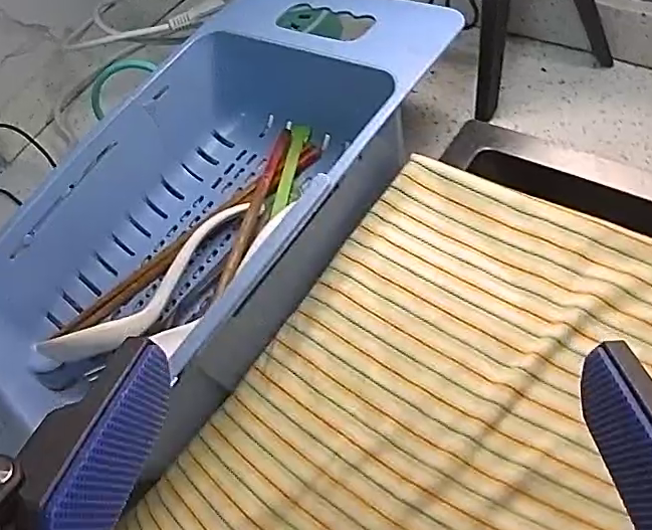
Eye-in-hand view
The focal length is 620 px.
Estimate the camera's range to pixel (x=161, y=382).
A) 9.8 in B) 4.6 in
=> B
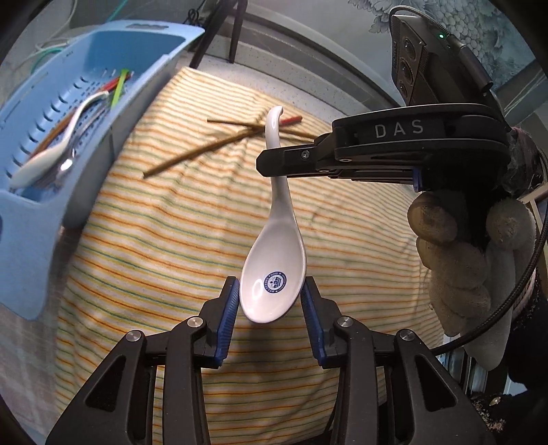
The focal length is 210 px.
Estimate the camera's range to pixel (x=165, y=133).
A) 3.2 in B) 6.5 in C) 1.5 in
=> B
